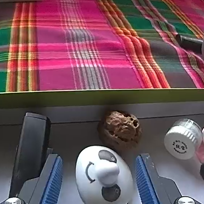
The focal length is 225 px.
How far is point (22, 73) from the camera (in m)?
0.197
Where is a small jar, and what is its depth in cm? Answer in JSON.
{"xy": [182, 141], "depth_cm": 15.2}
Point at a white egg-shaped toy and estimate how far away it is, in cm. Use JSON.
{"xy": [104, 180], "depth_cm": 12.4}
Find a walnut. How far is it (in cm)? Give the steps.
Pixel: (119, 128)
Edges: (101, 120), (139, 140)
Apparent size = sqrt((139 - 101)^2 + (140 - 120)^2) = 43 px
Actual size ≈ 2.9 cm
Depth = focal length * actual size / apparent size = 225 * 2.9 / 43 = 15.2 cm
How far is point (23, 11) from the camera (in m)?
0.276
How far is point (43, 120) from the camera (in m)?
0.137
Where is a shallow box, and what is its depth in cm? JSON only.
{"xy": [110, 94], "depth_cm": 15.6}
